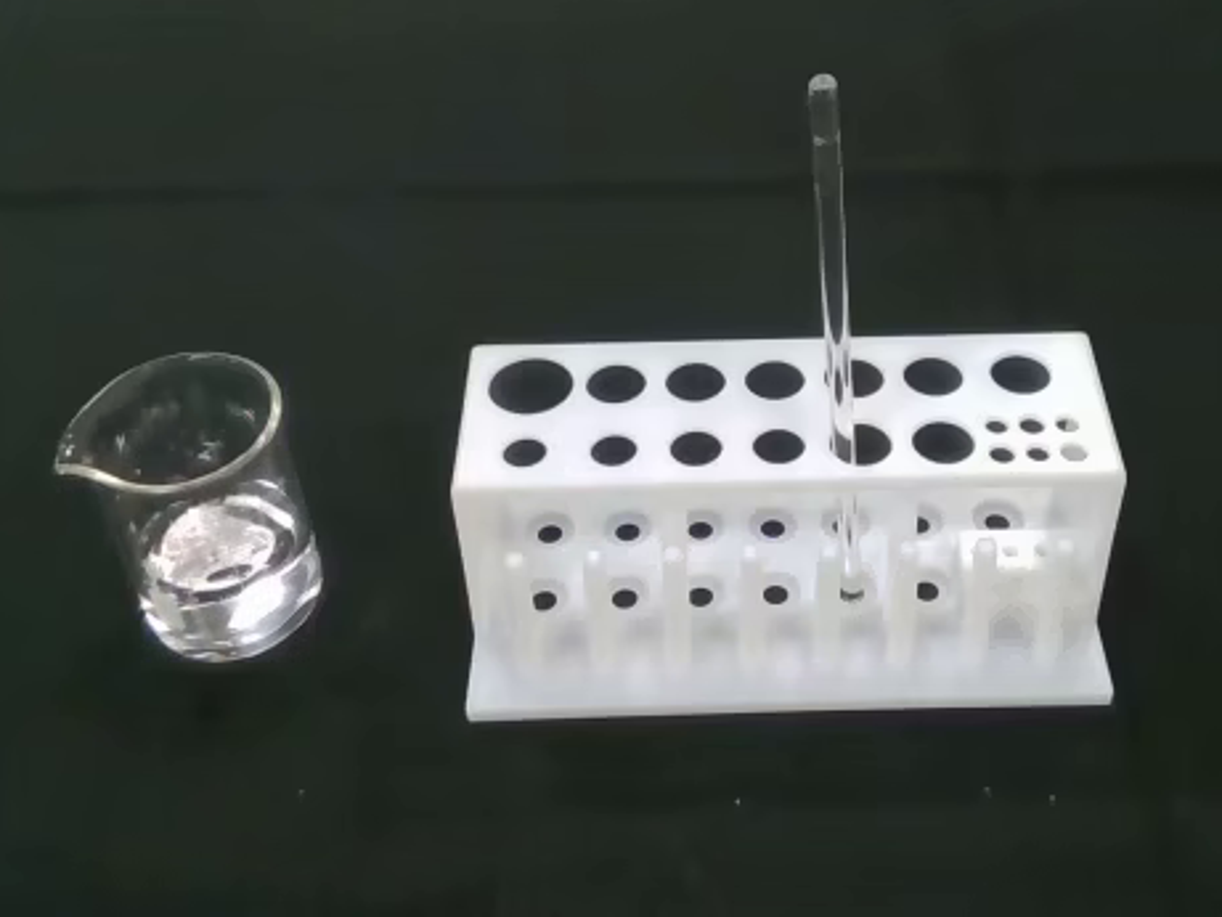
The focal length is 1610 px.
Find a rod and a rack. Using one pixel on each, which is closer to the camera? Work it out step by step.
Rod: at (828, 255), depth ≈ 48.4 cm
Rack: at (788, 573), depth ≈ 61.1 cm
Compare the depths: 48.4 < 61.1
Closer to the camera: rod
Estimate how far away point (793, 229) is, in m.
0.776
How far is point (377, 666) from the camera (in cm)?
59.2
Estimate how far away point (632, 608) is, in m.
0.577
